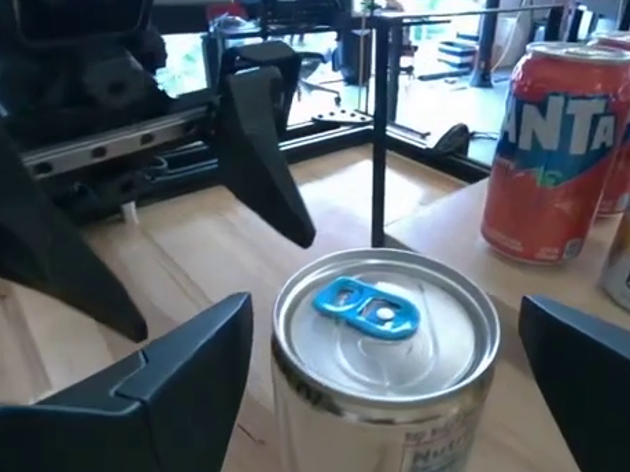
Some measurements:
I'd like to know which is nearer the camera: the surface at (347, 81) or the surface at (135, 143).
The surface at (135, 143)
How far is the surface at (255, 139) away from the surface at (427, 139)?
Approximately 0.390 metres
Is the surface at (255, 139) nearer to the point the photo was taken from than the surface at (416, 85)?
Yes
Is the surface at (592, 72) nearer the camera than the surface at (48, 93) is?
No
How far does the camera sit from the surface at (427, 139)?
Approximately 0.537 metres
